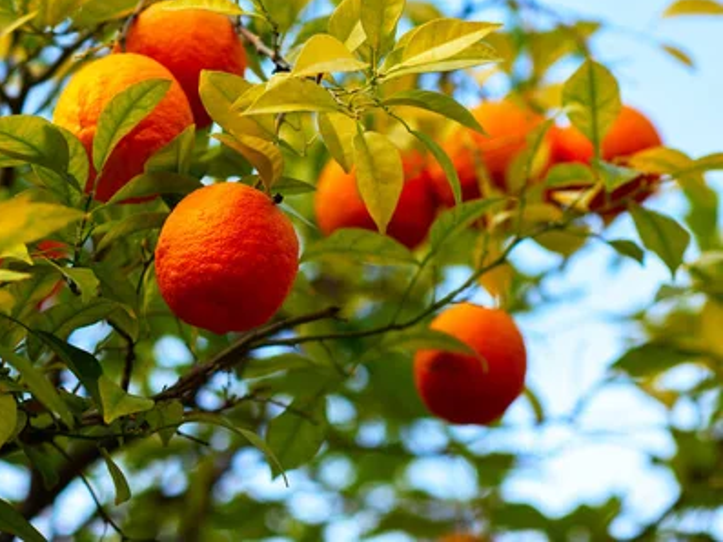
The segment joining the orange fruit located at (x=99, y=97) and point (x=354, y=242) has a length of 23.1 centimeters.
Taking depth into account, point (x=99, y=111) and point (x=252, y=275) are 13.5 centimeters apart.
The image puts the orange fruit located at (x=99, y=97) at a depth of 101.7 centimeters.
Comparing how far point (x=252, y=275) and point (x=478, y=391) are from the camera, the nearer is point (x=252, y=275).
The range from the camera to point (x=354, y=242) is 115.9 centimeters.
